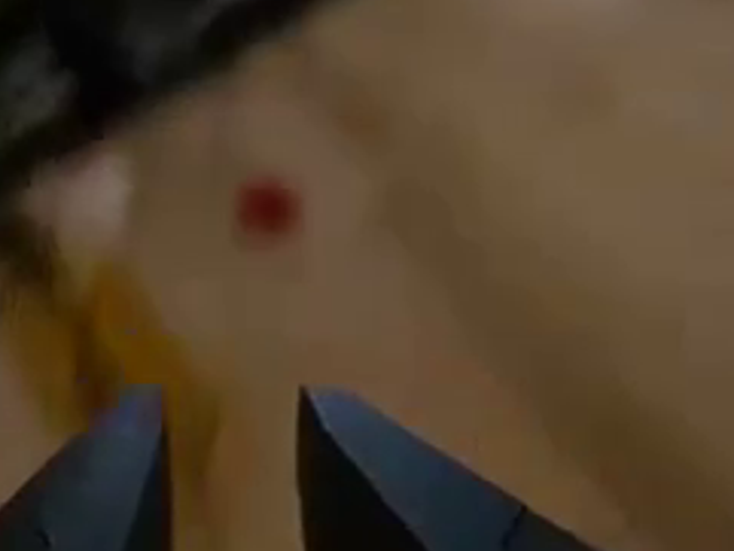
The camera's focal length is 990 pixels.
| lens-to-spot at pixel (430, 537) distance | 75 mm |
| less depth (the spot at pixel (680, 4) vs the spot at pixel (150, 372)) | The spot at pixel (150, 372) |
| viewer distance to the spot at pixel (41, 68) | 734 mm |
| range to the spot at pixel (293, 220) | 502 mm |
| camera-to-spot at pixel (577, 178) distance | 437 mm |
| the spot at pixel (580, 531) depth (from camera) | 301 mm |
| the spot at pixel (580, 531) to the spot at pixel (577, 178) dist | 179 mm |
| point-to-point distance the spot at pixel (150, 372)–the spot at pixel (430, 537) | 308 mm |
